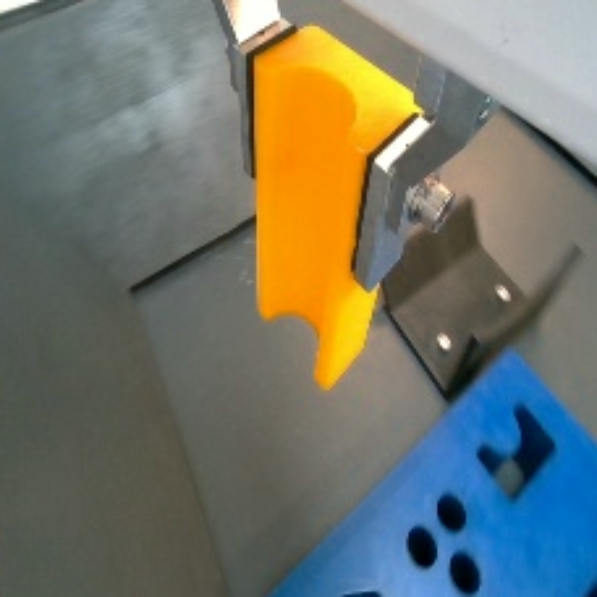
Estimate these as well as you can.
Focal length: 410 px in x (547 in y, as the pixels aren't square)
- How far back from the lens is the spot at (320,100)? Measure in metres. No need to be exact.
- about 0.13 metres
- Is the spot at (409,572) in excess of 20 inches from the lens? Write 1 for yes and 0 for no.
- 0
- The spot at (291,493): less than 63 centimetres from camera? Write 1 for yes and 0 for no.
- 1
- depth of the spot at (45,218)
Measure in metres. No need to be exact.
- about 0.36 metres
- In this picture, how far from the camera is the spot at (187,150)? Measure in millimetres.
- about 402 millimetres
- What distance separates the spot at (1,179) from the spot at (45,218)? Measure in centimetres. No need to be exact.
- about 4 centimetres
